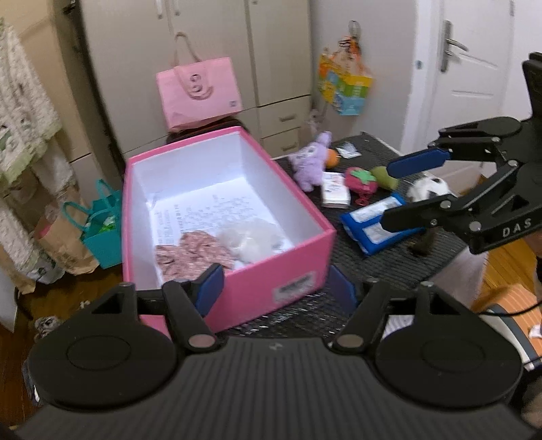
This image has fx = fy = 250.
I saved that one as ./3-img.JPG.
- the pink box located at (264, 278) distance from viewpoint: 23.4 centimetres
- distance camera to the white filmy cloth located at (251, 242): 32.4 centimetres
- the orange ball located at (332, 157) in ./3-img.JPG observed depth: 48.7 centimetres
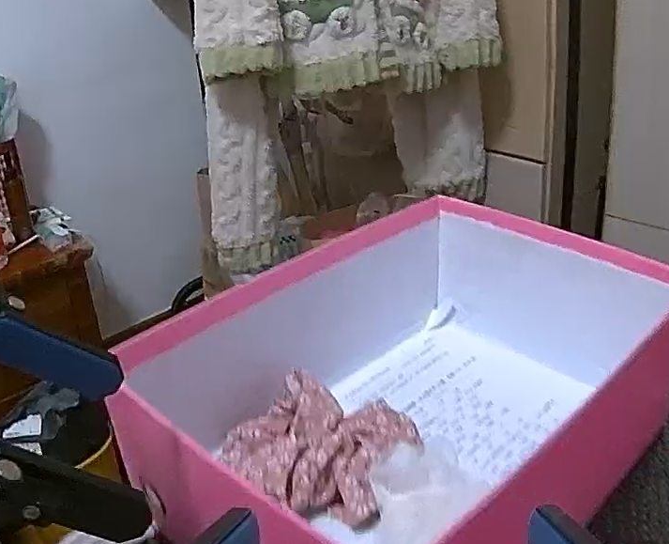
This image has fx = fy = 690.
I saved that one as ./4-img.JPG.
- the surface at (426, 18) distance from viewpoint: 121.5 centimetres
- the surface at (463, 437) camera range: 43.3 centimetres
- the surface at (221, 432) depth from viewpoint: 41.4 centimetres
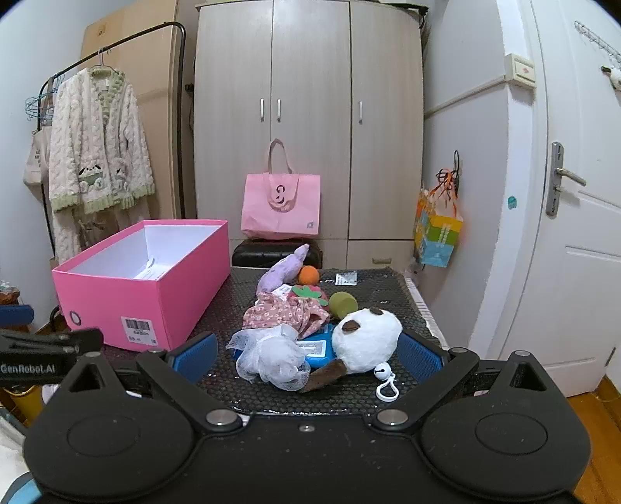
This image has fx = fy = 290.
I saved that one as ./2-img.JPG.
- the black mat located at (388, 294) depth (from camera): 51.0 centimetres
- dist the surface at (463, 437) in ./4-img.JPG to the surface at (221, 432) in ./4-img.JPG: 15.3 centimetres
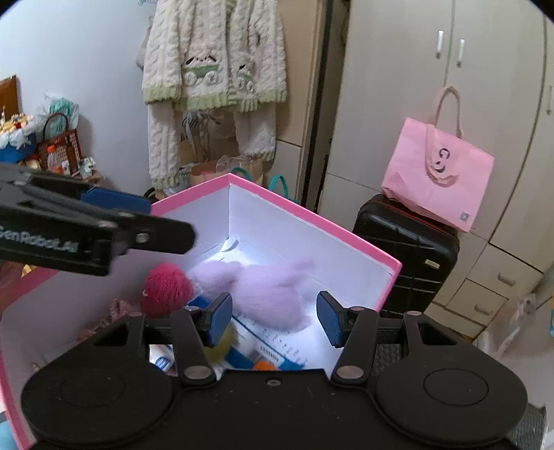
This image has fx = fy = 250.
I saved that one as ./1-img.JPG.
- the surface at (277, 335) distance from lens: 23.7 centimetres
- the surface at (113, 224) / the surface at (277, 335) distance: 19.1 centimetres
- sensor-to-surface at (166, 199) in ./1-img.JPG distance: 23.3 centimetres
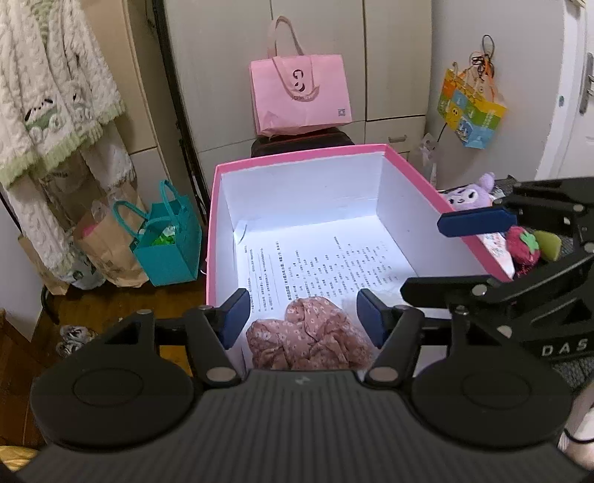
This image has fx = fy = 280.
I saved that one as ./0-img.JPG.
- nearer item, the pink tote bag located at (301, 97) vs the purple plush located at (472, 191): The purple plush
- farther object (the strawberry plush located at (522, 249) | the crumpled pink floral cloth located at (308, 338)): The strawberry plush
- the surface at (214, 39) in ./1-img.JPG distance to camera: 64.5 centimetres
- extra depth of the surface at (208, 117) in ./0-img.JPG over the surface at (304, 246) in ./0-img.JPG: 55.6 centimetres
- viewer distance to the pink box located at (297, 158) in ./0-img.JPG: 31.5 centimetres
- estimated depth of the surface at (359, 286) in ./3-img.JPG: 10.9 centimetres
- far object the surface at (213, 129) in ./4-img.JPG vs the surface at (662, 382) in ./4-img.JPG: The surface at (213, 129) in ./4-img.JPG
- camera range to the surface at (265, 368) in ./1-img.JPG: 18.3 centimetres
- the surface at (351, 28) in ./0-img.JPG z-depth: 81.8 centimetres
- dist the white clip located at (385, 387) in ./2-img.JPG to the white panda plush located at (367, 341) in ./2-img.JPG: 5.8 centimetres
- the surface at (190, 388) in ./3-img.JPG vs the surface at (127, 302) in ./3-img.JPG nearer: The surface at (190, 388) in ./3-img.JPG
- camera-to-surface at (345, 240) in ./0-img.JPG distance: 34.9 centimetres
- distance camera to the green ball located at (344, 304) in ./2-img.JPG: 41.1 centimetres
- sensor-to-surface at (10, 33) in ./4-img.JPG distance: 133.1 centimetres
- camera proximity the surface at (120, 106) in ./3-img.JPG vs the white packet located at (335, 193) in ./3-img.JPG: The white packet located at (335, 193) in ./3-img.JPG
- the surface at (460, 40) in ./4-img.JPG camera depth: 118.8 centimetres
